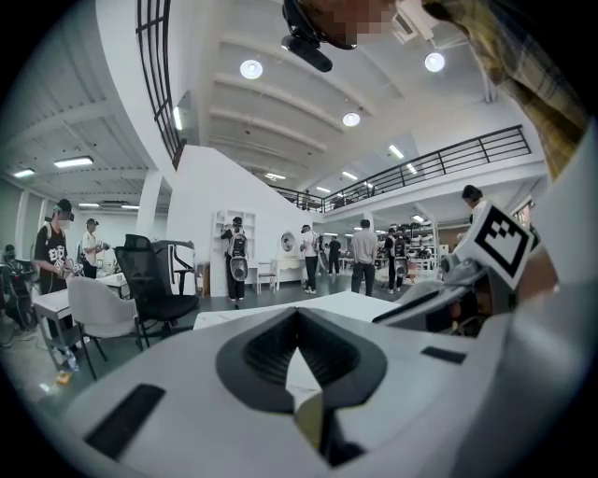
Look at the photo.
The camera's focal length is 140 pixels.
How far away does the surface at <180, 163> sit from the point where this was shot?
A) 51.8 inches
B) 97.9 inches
B)
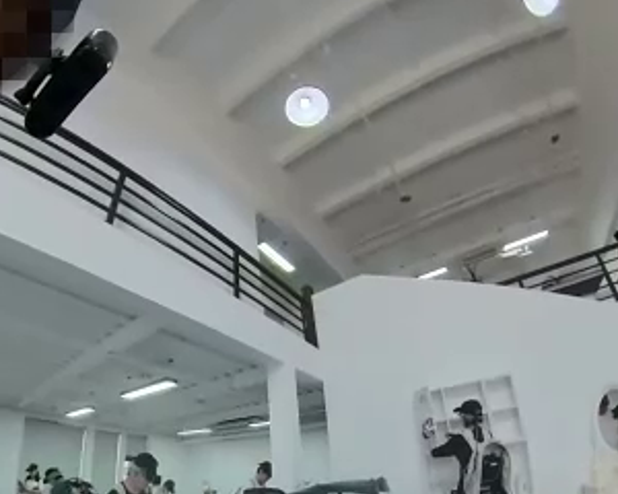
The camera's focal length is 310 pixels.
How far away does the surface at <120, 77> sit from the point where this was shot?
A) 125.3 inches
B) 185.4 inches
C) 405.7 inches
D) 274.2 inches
A)
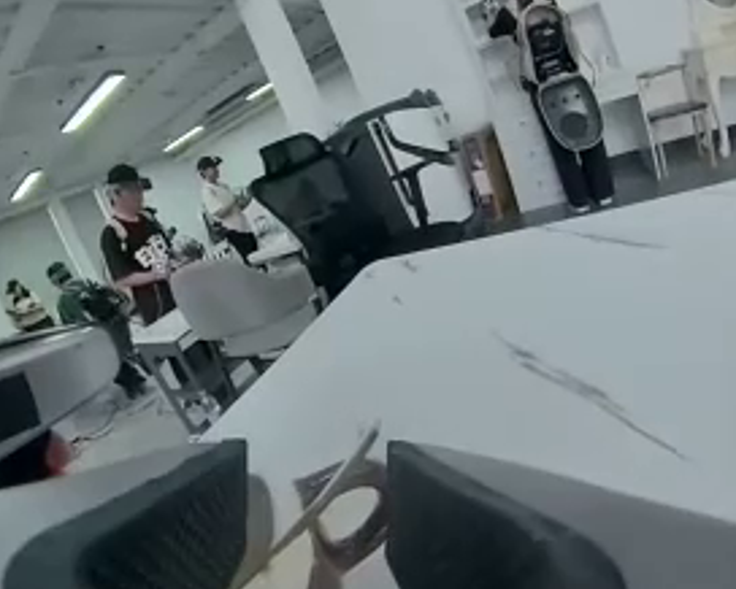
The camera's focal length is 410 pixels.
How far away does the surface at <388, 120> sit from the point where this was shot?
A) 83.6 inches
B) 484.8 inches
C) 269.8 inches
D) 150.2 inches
A)
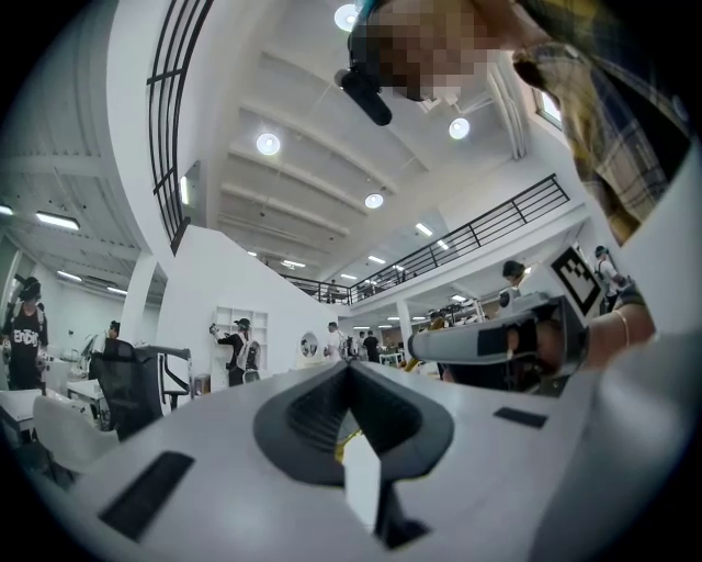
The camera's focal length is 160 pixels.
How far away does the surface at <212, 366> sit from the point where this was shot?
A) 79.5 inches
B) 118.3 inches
A)
